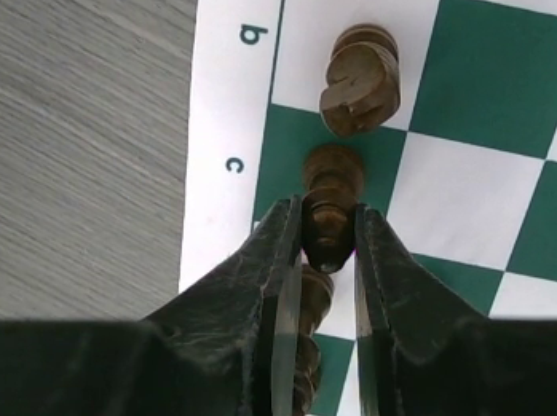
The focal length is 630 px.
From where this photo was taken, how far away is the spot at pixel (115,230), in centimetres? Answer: 19.4 centimetres
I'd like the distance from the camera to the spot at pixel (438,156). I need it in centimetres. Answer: 16.2 centimetres
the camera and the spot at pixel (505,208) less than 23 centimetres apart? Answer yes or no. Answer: yes
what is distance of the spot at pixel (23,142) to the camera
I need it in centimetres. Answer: 18.3 centimetres
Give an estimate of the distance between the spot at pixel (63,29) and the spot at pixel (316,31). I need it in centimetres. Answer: 6.6 centimetres
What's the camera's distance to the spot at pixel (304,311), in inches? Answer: 7.0 inches
